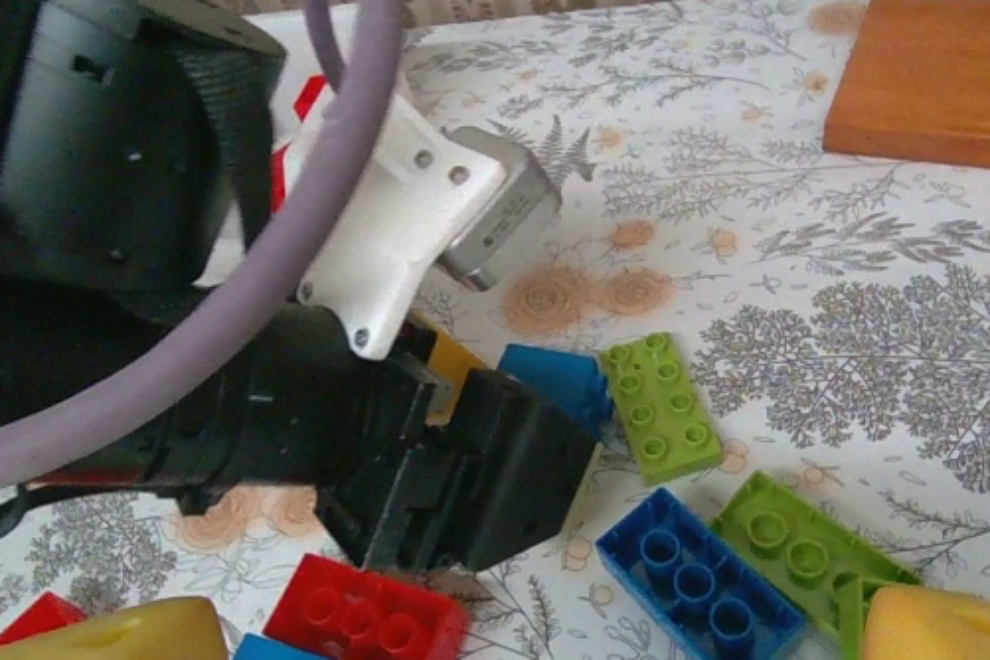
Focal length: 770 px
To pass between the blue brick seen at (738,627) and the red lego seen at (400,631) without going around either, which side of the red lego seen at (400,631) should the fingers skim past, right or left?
right
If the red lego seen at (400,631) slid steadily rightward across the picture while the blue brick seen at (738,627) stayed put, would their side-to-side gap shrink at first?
yes
